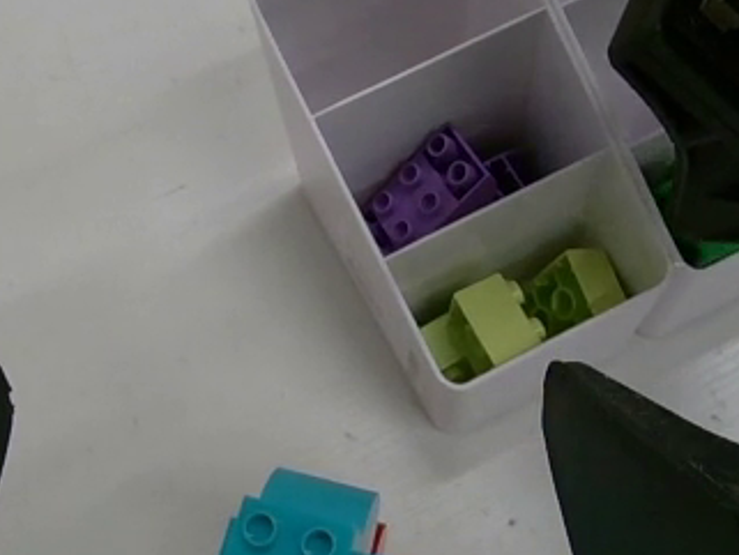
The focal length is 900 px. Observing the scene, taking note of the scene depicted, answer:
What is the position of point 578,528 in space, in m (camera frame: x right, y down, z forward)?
(0.030, 0.036, 0.132)

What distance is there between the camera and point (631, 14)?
0.212 meters

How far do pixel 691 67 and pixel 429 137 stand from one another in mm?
159

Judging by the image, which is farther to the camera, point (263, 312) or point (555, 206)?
point (263, 312)

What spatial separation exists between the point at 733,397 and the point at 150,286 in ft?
0.837

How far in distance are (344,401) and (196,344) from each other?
7.1 centimetres

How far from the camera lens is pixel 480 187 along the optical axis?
34.1 cm

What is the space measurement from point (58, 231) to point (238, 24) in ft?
0.473

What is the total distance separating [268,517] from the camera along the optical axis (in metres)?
0.233

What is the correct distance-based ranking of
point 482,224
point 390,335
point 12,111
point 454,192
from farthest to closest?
1. point 12,111
2. point 390,335
3. point 454,192
4. point 482,224

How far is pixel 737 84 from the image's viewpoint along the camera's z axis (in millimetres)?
212

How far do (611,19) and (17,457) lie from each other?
30.1 centimetres

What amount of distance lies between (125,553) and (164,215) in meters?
0.156

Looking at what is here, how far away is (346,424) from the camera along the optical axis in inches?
14.95

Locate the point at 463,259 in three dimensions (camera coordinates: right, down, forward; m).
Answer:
(0.035, -0.007, 0.339)

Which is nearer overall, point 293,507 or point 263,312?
point 293,507

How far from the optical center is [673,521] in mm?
100

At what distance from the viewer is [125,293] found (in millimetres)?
409

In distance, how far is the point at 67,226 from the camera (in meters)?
0.424

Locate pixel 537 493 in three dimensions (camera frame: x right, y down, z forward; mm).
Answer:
(67, 87, 365)

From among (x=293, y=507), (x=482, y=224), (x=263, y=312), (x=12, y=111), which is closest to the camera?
(x=293, y=507)

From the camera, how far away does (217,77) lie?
17.94 inches

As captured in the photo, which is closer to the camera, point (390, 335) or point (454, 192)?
point (454, 192)
